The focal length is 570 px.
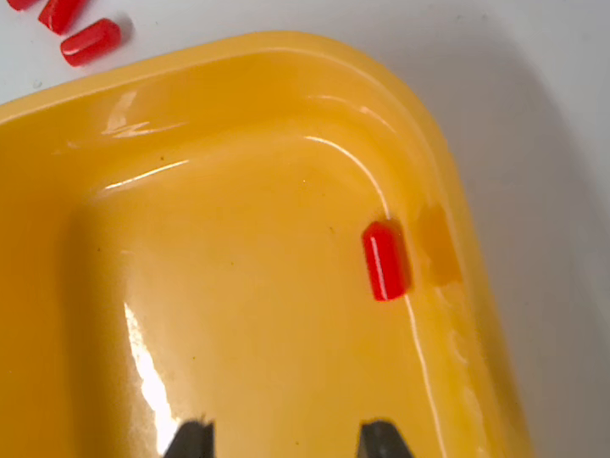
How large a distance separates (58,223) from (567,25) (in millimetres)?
198

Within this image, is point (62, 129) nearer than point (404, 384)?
Yes

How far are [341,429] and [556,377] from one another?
0.07 meters

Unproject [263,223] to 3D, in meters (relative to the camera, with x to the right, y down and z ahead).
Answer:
(-0.016, -0.003, 0.211)

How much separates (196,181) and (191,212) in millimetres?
11

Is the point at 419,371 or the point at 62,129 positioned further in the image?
the point at 419,371

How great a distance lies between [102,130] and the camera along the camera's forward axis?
0.18m

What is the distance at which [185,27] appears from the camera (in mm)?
219

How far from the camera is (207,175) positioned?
214 millimetres

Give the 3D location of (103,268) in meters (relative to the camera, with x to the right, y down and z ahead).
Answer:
(-0.077, 0.013, 0.218)

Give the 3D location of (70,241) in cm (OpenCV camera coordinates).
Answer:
(-9.0, 0.3, 21.7)

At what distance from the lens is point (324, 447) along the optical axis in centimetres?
20.8

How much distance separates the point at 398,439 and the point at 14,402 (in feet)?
0.51

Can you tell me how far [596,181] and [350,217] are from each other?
8.4cm

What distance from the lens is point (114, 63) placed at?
0.22 meters

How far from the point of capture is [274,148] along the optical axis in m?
0.21

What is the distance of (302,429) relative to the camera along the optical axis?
0.21 metres

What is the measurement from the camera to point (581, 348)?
0.659 ft

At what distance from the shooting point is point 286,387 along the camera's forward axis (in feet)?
0.69

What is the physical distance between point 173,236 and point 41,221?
0.05 metres
